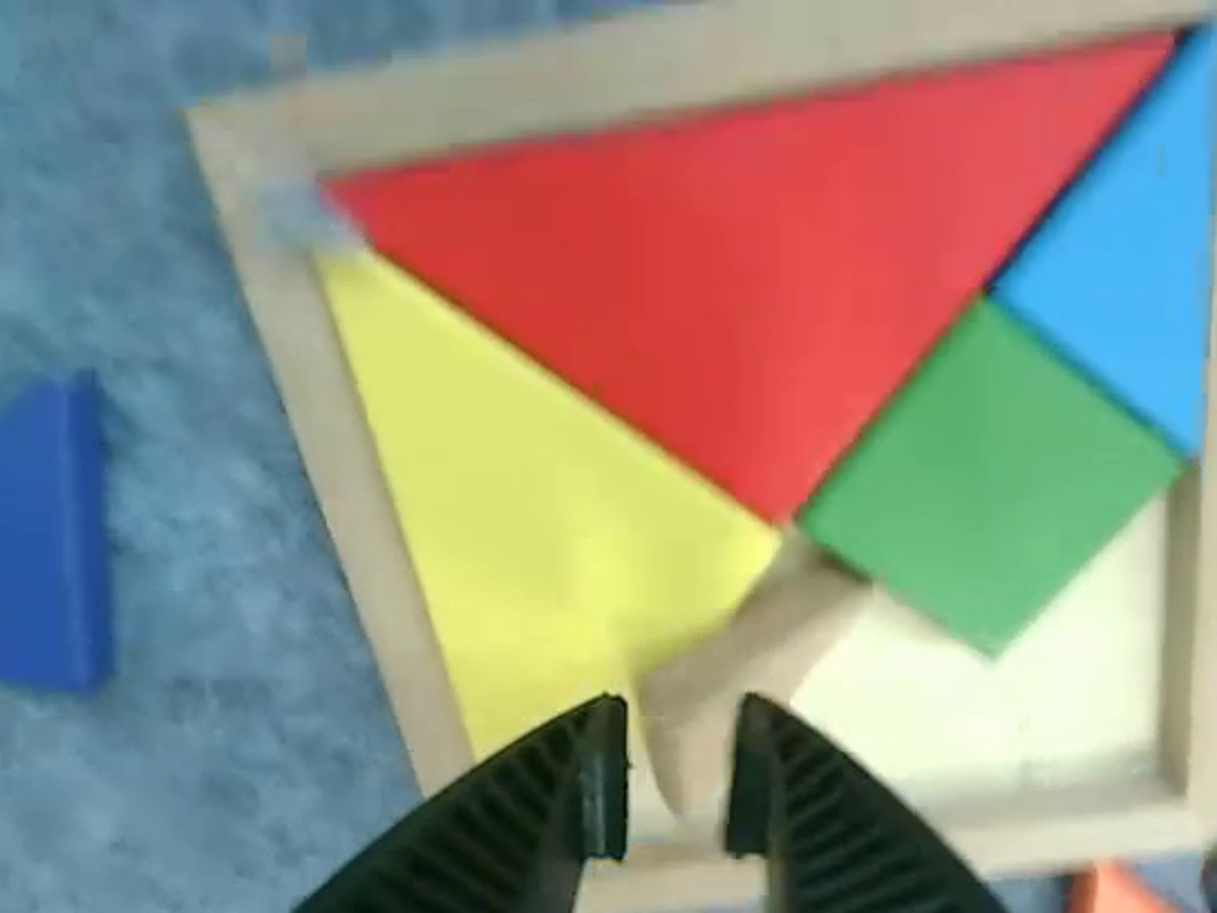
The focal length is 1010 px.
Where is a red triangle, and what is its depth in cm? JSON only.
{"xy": [737, 274], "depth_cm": 11.5}
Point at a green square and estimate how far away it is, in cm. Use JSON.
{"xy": [1001, 468], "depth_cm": 12.3}
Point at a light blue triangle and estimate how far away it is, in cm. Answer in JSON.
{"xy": [1108, 278], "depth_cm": 11.4}
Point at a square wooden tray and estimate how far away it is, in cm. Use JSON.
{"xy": [746, 50], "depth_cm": 10.6}
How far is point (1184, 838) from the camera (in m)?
0.153
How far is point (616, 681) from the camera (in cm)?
14.1
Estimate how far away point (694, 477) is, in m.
0.126
